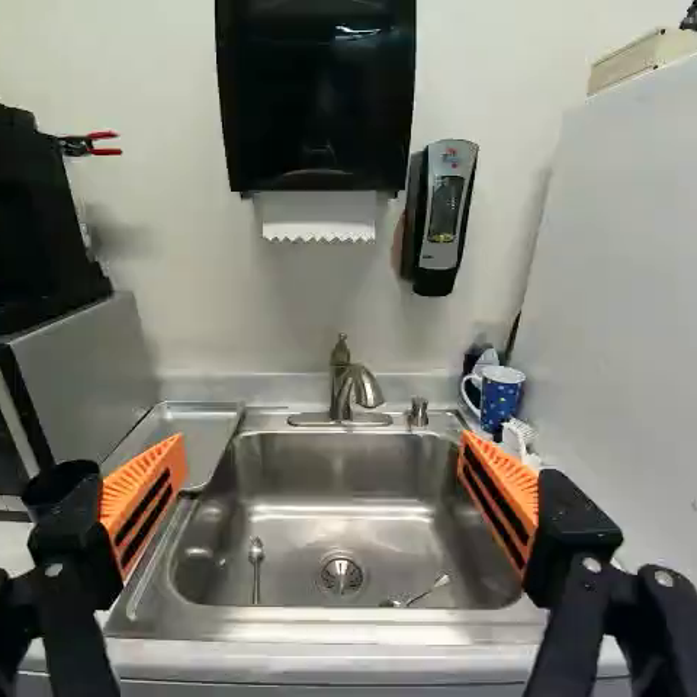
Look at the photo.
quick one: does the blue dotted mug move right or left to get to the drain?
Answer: left
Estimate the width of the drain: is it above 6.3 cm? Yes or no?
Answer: yes
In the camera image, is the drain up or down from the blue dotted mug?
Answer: down
